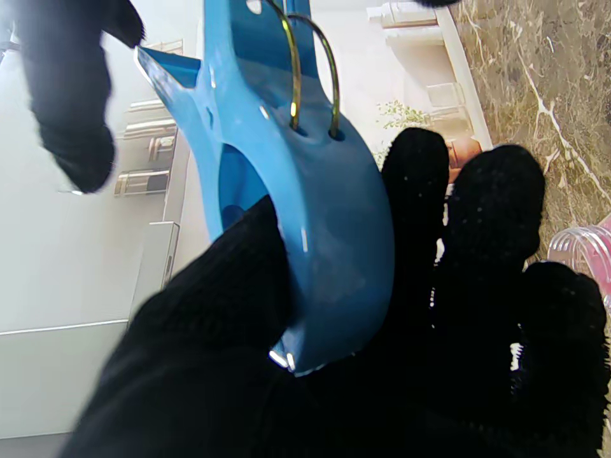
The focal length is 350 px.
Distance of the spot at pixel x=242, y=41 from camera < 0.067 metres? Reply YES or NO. NO
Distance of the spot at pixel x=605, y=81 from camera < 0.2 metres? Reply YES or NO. NO
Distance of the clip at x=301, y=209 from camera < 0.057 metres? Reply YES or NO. NO
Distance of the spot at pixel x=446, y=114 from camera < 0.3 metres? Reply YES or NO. NO
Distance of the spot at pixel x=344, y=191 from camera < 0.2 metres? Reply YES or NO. YES
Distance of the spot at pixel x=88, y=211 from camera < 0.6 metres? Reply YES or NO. NO
